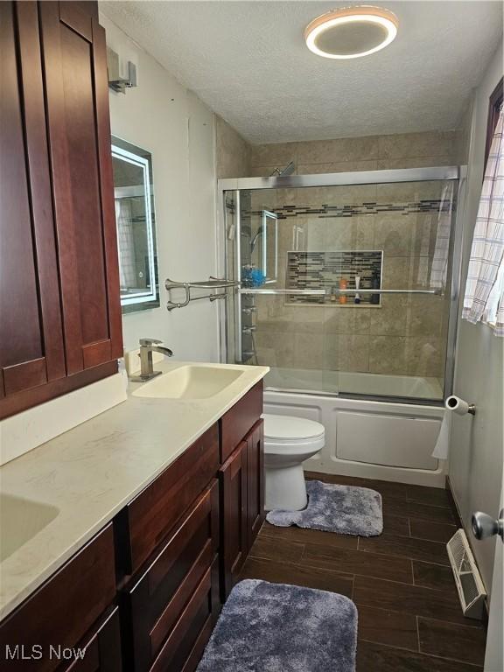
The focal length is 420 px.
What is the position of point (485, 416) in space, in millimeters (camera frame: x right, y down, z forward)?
(1006, 349, 1828)

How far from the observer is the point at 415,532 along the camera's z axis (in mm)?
2232

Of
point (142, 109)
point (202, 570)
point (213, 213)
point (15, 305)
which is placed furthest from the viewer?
point (213, 213)

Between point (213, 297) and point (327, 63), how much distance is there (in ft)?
4.81

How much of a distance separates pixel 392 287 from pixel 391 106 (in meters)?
1.24

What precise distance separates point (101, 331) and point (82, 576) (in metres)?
0.76

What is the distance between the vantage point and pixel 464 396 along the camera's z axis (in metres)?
2.34

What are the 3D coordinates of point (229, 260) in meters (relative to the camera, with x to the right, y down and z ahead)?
(-0.16, -0.56, 3.11)

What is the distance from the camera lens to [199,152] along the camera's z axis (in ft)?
8.72

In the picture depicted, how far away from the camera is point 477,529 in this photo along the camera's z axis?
84 cm

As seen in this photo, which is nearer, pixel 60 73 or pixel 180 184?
pixel 60 73

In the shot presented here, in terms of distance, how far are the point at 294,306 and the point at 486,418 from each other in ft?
5.71

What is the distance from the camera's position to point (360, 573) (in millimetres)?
1938

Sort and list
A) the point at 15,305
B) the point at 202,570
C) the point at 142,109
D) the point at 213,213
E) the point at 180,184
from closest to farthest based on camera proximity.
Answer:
the point at 15,305 < the point at 202,570 < the point at 142,109 < the point at 180,184 < the point at 213,213

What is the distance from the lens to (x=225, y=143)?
9.97ft

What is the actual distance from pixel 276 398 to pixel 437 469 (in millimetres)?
1131

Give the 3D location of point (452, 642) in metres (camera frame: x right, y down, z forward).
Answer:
(0.75, 1.14, 1.58)

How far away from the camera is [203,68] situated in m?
2.17

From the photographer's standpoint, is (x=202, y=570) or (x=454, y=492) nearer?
(x=202, y=570)

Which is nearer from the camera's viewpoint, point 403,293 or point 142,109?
point 142,109

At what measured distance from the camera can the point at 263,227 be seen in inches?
130

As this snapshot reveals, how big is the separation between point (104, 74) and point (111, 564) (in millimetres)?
1418

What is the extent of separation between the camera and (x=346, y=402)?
9.37 ft
